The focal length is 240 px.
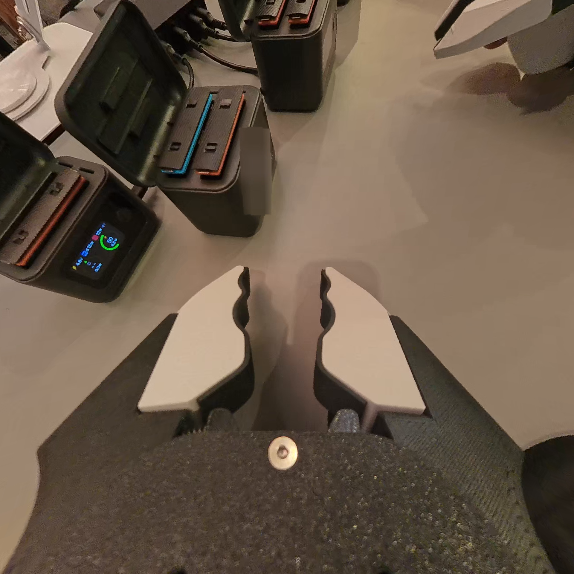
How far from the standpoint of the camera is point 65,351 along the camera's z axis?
16.0cm

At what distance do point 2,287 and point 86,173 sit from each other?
13.2 centimetres

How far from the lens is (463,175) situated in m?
0.157

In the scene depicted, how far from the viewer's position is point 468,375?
122 mm

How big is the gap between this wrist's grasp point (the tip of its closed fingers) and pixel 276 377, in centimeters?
6.1

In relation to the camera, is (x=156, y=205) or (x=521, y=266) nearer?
(x=521, y=266)

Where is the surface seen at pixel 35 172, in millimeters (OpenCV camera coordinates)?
(-154, -70, 147)

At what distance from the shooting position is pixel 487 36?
0.138 meters

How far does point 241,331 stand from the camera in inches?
3.28

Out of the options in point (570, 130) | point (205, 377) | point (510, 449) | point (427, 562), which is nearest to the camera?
point (427, 562)

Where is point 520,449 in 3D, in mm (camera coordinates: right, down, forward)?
(106, 74, 109)

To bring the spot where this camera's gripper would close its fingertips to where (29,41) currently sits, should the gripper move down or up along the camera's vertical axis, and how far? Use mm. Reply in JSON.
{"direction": "up", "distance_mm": 276}

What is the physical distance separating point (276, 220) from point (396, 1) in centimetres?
24.4

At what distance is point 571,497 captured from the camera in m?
0.091

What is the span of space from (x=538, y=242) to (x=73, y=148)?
36.6 cm

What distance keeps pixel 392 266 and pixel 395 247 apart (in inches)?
0.51

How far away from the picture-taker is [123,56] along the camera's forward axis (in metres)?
0.118

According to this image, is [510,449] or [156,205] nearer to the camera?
[510,449]

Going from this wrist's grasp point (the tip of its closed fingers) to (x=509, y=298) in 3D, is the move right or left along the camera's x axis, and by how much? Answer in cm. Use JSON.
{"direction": "right", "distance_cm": 12.2}

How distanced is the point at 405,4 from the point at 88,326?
0.373m

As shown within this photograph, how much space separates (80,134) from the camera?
0.102 m

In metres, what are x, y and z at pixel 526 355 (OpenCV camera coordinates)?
(0.121, 0.034, 0.121)

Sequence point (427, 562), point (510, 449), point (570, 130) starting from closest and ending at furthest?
point (427, 562) → point (510, 449) → point (570, 130)

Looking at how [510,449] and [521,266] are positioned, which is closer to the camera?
[510,449]

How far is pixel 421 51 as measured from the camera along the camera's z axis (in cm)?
19.6

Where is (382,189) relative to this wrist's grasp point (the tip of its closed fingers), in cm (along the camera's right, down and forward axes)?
(6.6, -5.7, 1.9)

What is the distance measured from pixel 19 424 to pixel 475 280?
0.939 feet
